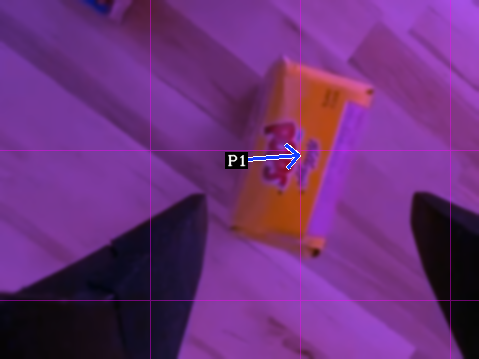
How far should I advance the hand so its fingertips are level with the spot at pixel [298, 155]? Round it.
0.04 m
